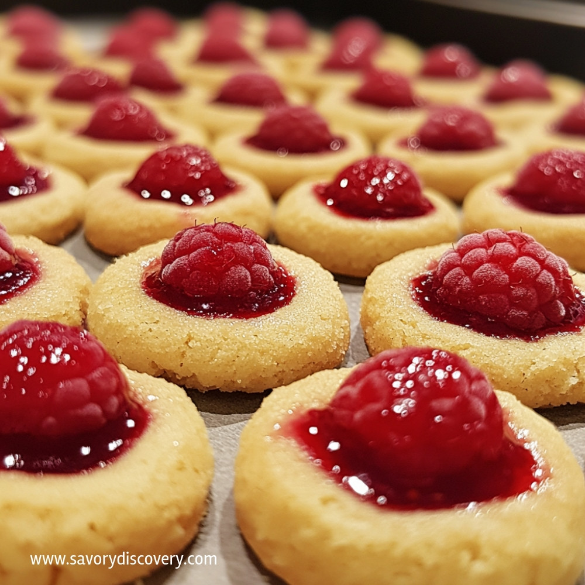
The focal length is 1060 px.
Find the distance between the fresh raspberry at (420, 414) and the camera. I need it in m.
0.129 m
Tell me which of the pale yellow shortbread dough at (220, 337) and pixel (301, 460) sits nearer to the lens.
pixel (301, 460)
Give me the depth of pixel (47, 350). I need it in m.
0.133 m
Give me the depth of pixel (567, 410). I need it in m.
0.163 m
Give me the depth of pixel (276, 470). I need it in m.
0.131 m
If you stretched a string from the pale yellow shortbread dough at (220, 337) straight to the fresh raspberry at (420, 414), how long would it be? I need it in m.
0.040 m
